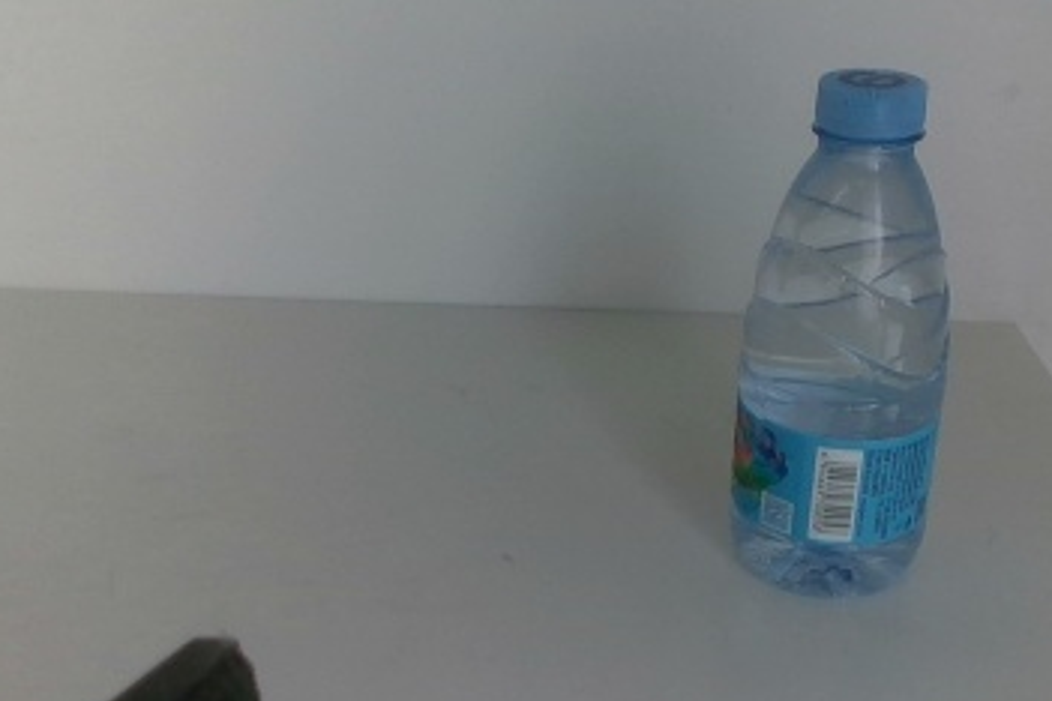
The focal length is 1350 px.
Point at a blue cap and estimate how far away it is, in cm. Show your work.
Location: (870, 100)
Opposite edges: (816, 106), (924, 106)
Size in pixels = 924 - 816 = 108 px
True size: about 3.0 cm
Depth = focal length * true size / size in pixels = 1350 * 3.0 / 108 = 37.5 cm
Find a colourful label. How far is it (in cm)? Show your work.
Location: (831, 492)
Opposite edges: (734, 470), (928, 491)
Size in pixels = sqrt((928 - 734)^2 + (491 - 470)^2) = 195 px
True size: about 6.2 cm
Depth = focal length * true size / size in pixels = 1350 * 6.2 / 195 = 42.9 cm
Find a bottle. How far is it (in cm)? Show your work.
Location: (843, 325)
Opposite edges: (817, 595), (875, 71)
Size in pixels = sqrt((875 - 817)^2 + (595 - 71)^2) = 527 px
True size: about 16.8 cm
Depth = focal length * true size / size in pixels = 1350 * 16.8 / 527 = 43.0 cm
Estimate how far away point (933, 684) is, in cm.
41.6
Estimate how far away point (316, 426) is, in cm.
54.8
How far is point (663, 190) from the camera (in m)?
0.638
